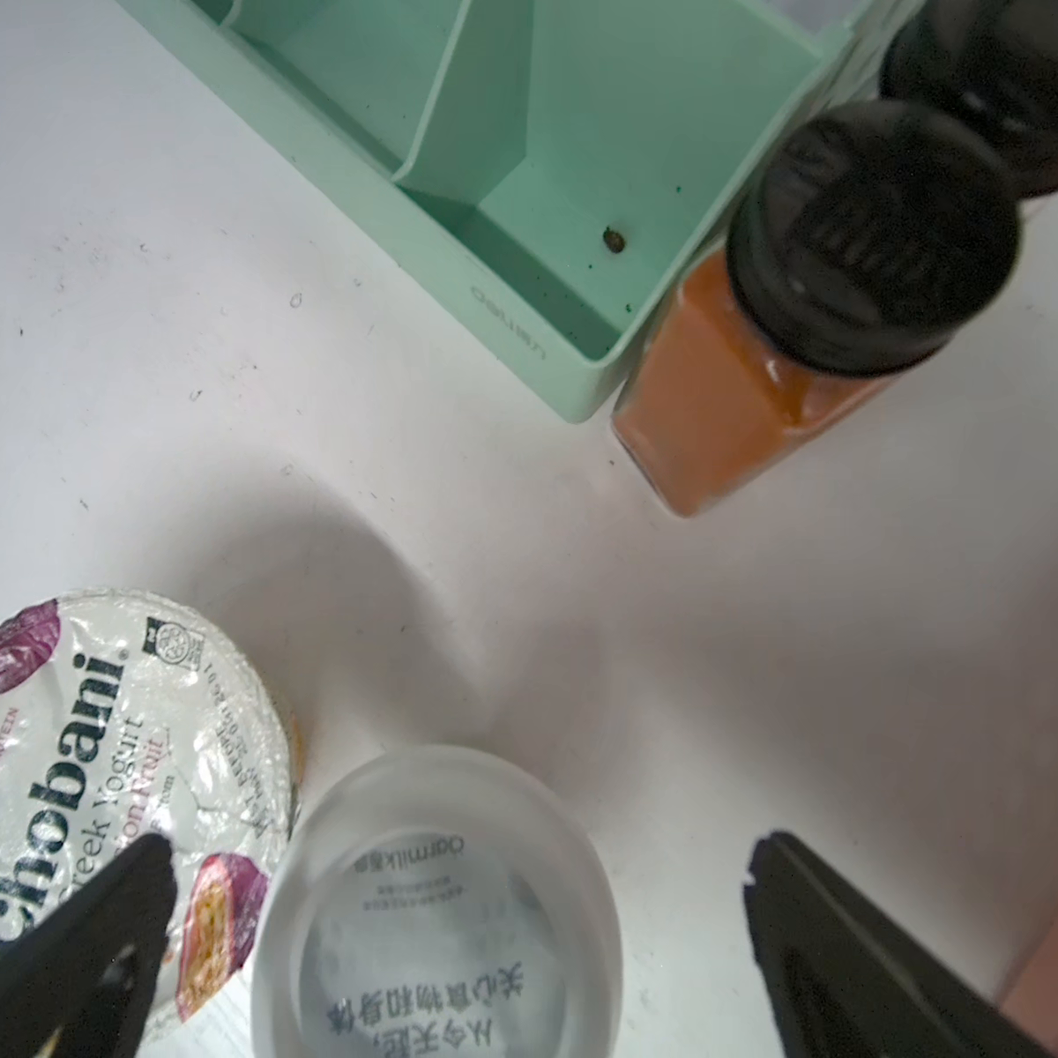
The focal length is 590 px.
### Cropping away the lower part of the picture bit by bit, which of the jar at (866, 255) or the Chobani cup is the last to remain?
The jar.

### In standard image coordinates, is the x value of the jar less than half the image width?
No.

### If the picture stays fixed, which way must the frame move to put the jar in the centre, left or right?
Right.

